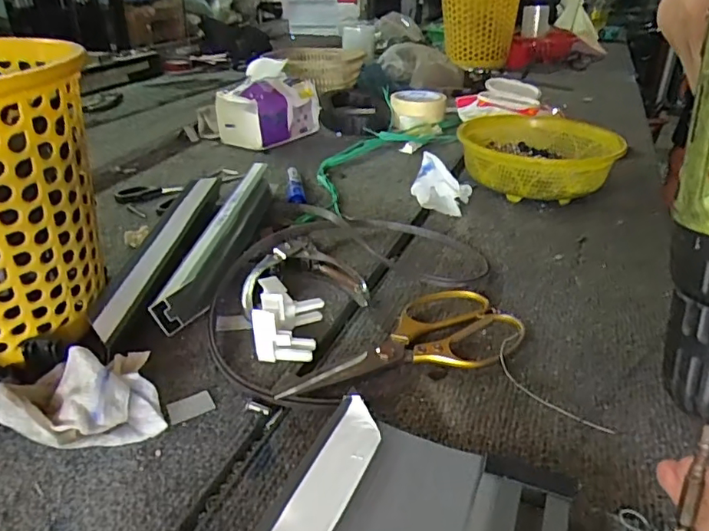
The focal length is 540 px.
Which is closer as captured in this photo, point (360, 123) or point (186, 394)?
point (186, 394)

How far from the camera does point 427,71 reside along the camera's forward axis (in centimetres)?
120.0

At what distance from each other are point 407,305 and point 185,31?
98.96 inches

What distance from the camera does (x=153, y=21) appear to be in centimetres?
236.5

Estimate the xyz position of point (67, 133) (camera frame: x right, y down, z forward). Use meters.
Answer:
(-0.175, -0.080, 0.330)

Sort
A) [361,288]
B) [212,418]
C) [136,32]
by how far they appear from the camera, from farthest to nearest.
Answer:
[136,32] > [361,288] > [212,418]

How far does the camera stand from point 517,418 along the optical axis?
345 millimetres

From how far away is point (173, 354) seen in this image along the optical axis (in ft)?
1.287

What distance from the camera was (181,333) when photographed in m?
0.414

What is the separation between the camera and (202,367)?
37.9 centimetres

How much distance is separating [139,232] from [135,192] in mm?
133

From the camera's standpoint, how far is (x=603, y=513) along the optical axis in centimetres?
28.6

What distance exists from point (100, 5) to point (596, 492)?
7.334ft

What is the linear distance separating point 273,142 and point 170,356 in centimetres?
51.4

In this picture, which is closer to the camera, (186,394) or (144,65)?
(186,394)

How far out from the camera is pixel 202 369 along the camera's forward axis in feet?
1.237

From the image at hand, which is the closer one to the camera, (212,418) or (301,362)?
(212,418)

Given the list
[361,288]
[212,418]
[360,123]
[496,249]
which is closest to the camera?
[212,418]

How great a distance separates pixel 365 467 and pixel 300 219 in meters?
0.364

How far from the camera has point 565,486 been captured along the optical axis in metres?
0.271

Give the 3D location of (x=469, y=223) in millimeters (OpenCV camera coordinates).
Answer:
(128, -47, 603)

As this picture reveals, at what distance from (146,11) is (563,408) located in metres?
2.489

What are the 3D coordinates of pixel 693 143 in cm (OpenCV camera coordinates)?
(10.9, -3.9, 17.5)
